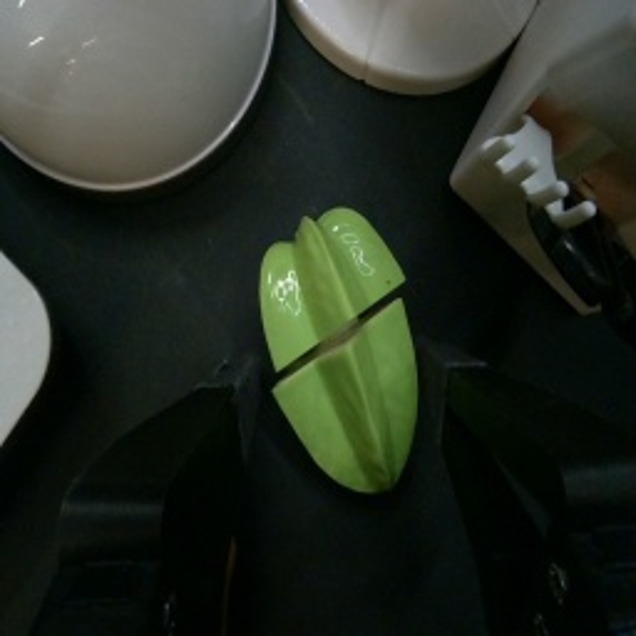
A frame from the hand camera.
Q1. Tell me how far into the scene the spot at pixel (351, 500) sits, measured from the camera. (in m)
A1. 0.155 metres

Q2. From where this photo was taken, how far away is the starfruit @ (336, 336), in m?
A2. 0.123 metres

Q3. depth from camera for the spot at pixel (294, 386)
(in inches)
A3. 5.0 inches

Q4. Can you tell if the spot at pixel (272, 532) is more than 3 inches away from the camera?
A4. Yes

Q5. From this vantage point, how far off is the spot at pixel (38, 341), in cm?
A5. 11.7 centimetres

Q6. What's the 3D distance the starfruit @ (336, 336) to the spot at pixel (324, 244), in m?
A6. 0.022 metres

